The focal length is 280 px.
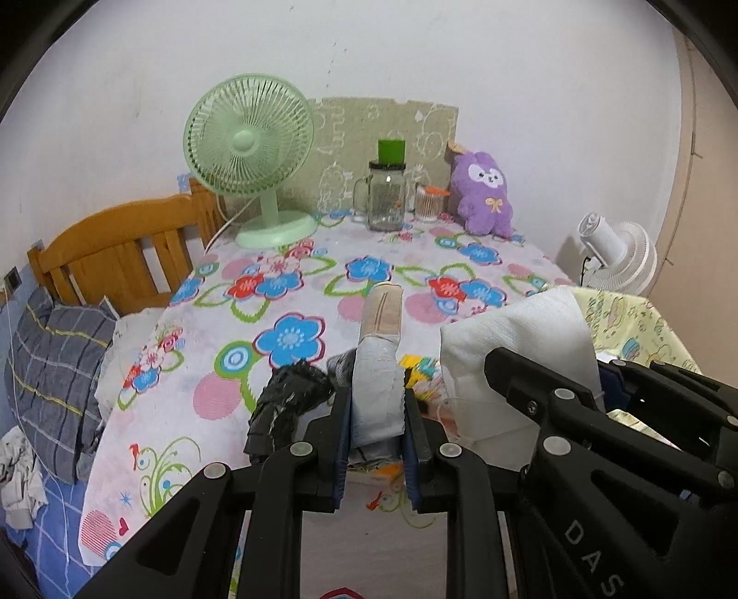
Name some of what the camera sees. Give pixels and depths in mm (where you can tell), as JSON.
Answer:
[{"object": "glass jar", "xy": [386, 194]}, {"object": "white cloth", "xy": [512, 341], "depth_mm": 109}, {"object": "black crumpled cloth", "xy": [286, 406], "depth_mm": 206}, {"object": "flowered table", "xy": [295, 286], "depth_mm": 392}, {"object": "green fan", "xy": [251, 152], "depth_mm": 340}, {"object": "purple plush", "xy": [485, 194], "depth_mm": 527}]

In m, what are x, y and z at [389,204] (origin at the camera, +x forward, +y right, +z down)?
(0.508, 0.034, -0.223)

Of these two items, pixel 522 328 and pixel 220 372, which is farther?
pixel 220 372

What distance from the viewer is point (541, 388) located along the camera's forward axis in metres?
0.082

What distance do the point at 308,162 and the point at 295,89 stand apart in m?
0.256

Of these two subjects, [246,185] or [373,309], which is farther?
[246,185]

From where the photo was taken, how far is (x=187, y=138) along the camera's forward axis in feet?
0.998

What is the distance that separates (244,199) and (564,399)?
0.706 m

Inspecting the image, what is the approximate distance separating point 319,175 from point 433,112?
306mm

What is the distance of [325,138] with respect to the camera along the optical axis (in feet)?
1.730

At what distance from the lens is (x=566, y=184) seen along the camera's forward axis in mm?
625

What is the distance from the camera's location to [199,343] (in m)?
0.295

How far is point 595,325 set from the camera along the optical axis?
0.248 meters

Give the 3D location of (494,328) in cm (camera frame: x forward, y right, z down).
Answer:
(11.4, 5.3, 0.3)

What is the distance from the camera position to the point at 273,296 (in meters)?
0.371

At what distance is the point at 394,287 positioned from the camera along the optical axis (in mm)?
151

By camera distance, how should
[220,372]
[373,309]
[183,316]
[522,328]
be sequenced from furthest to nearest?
[183,316]
[220,372]
[373,309]
[522,328]

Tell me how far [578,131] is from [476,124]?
1.158ft
